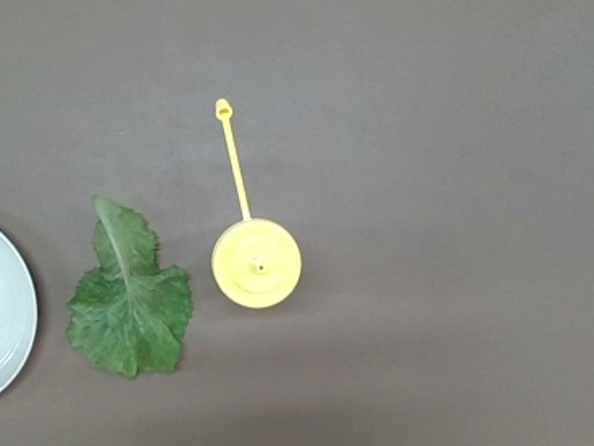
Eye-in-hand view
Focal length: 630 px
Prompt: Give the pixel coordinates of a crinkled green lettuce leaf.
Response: <131, 307>

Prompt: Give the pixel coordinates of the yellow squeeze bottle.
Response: <259, 260>

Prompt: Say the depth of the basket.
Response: I can't tell, because I don't see any basket.

